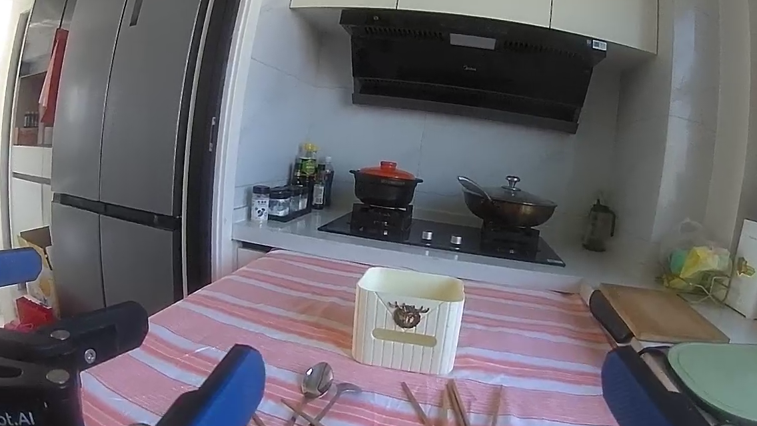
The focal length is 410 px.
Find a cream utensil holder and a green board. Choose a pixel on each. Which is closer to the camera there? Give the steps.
Cream utensil holder: at (406, 316), depth ~ 58.9 cm
Green board: at (722, 379), depth ~ 48.0 cm
Comparison: 48.0 < 58.9
Closer: green board
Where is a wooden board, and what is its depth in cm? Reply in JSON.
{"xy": [658, 316], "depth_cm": 74.9}
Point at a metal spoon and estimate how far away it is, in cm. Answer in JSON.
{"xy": [318, 379], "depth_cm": 51.9}
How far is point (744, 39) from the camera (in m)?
0.86
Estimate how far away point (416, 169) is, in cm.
165.6
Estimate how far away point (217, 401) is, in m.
0.08
